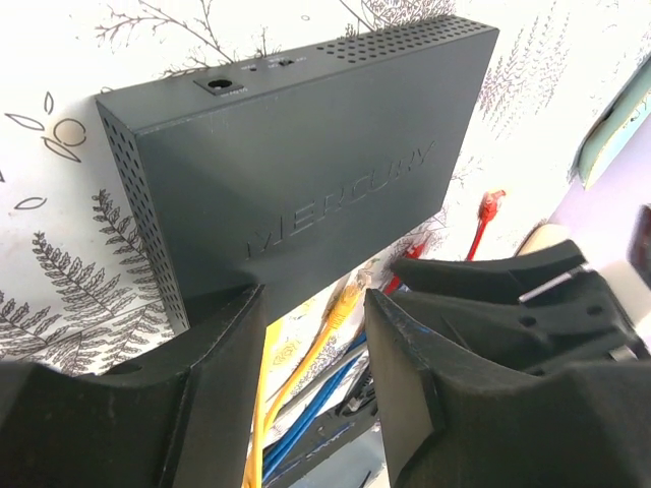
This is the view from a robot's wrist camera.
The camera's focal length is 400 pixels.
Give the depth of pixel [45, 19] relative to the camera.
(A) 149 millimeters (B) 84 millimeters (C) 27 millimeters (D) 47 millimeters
B
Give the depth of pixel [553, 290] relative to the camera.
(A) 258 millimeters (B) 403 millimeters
A
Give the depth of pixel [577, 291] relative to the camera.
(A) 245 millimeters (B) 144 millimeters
A
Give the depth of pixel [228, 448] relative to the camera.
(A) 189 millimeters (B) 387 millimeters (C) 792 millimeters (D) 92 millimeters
D
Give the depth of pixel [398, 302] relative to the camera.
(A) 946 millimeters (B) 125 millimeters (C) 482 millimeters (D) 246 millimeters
D
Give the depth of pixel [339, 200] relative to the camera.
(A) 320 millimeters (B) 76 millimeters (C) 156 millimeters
C
